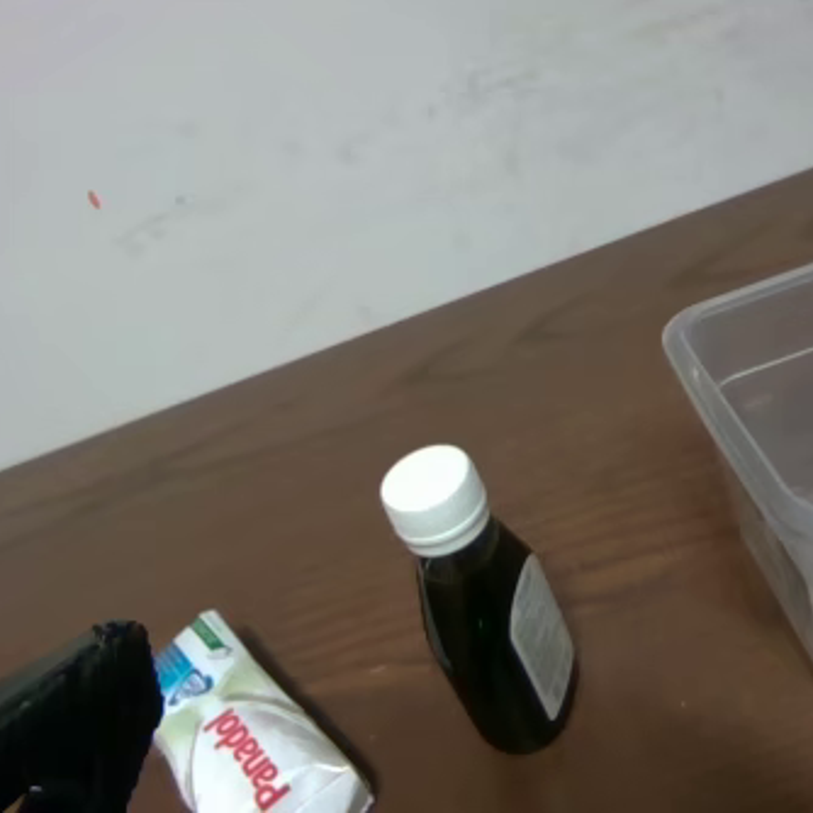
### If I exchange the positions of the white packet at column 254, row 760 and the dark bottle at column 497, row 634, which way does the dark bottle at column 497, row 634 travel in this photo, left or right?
Left.

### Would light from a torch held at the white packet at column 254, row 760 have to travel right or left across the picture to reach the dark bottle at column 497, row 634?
Right.

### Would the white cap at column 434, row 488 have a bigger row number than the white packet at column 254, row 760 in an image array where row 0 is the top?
No.

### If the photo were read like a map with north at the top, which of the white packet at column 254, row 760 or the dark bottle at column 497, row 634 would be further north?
The dark bottle.

